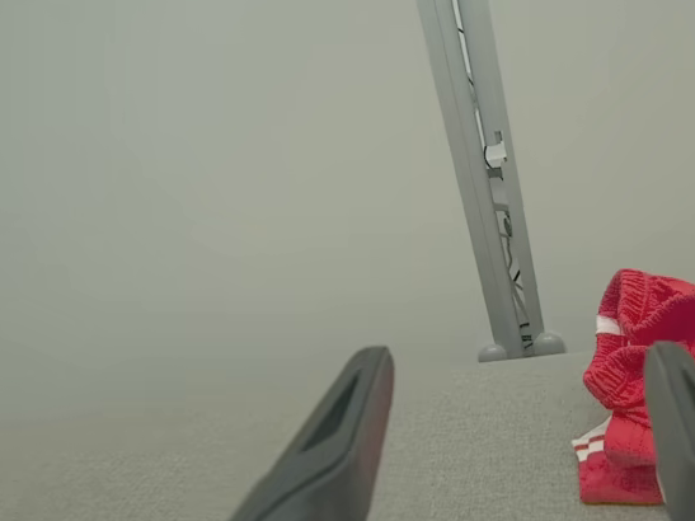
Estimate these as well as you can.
When point x=397, y=84 and point x=45, y=54 are compared by camera distance, the farther is point x=45, y=54.
In camera coordinates, point x=474, y=41 has a depth of 662 mm.
Of point x=422, y=324 and point x=685, y=270, the one nearer the lens is point x=685, y=270.
The range from the camera to point x=421, y=266 is 760 mm.
The depth at point x=473, y=277 is 745 mm.
